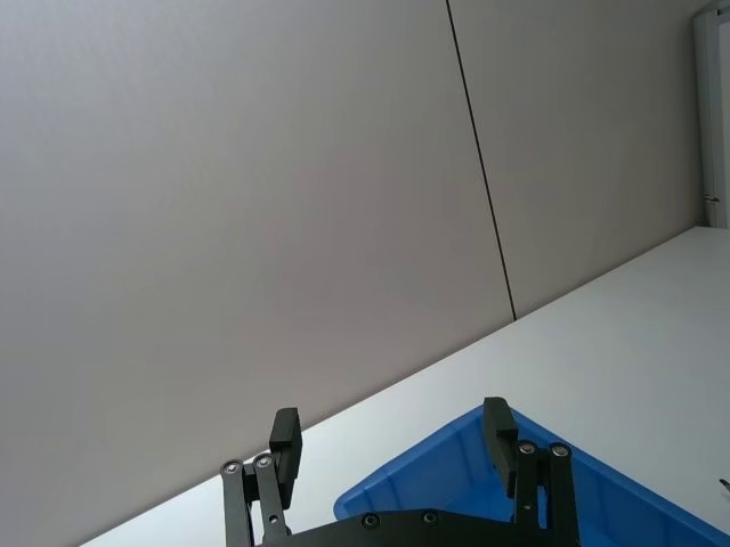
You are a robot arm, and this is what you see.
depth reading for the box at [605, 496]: 13 inches
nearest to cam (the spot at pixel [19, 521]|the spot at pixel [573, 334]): the spot at pixel [19, 521]
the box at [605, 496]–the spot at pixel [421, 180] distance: 16 inches
